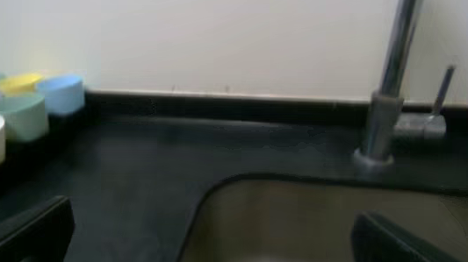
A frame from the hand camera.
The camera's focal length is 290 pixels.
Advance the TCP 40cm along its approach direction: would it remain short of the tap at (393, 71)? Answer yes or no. no
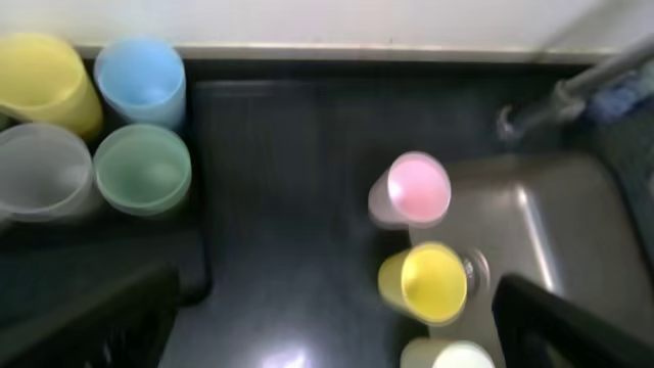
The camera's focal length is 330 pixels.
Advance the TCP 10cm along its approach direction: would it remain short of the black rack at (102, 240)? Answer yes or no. yes
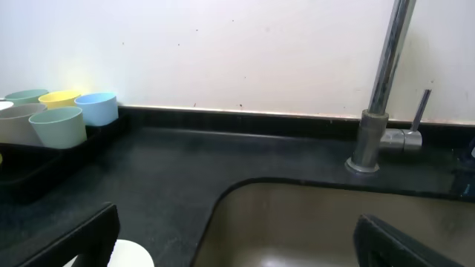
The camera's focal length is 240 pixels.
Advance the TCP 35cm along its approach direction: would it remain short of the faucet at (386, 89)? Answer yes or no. no
